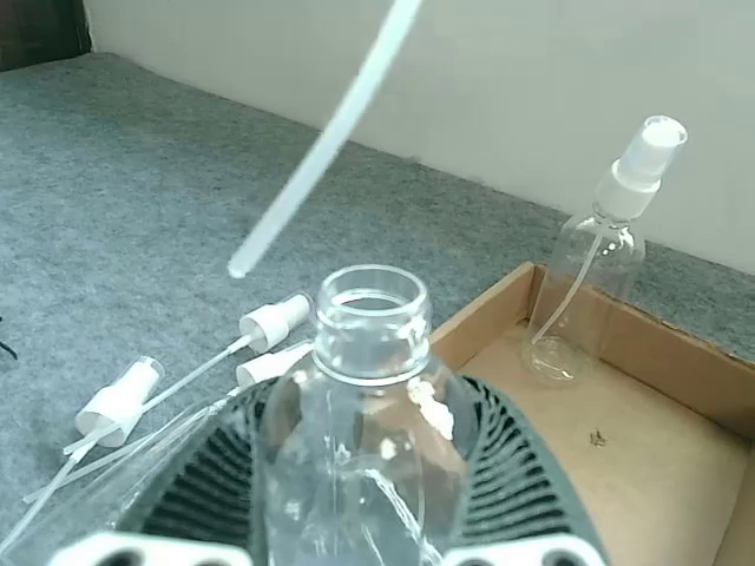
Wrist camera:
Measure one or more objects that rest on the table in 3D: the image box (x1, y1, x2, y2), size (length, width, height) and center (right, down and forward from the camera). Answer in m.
1. white spray nozzle: [76, 356, 164, 447], [0.043, 0.021, 0.020], [-0.115, 0.055, 0.250] m
2. white spray nozzle: [239, 294, 311, 353], [0.042, 0.021, 0.019], [-0.054, 0.023, 0.301] m

